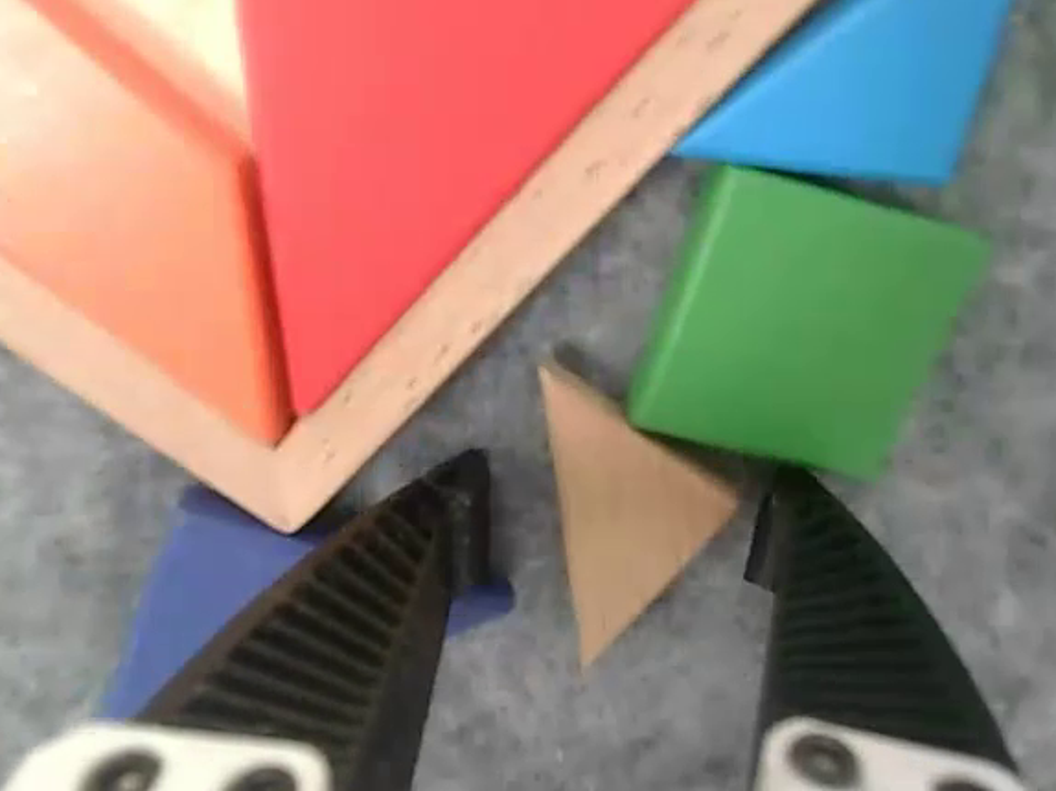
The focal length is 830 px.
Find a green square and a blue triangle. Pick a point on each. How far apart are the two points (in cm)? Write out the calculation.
Green square: pixel (814, 298), depth ≈ 10.7 cm
Blue triangle: pixel (871, 92), depth ≈ 9.9 cm
Difference across the image ≈ 2.4 cm
Depth difference = 10.7 - 9.9 = 0.8 cm
Distance = √(difference across the image² + depth difference²) = √(2.4² + 0.8²) = 2.5 cm
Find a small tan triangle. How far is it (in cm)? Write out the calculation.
Position in the image: (641, 510)
Edge pixels: (561, 516), (733, 492)
Apparent span = √((733 - 561)² + (516 - 492)²) = 174 px
Physical span ≈ 2.4 cm
Distance = focal length × physical span / apparent span = 830 × 2.4 / 174 = 11.4 cm
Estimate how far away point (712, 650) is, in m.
0.138
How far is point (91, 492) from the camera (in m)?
0.117
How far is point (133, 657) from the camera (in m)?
0.120
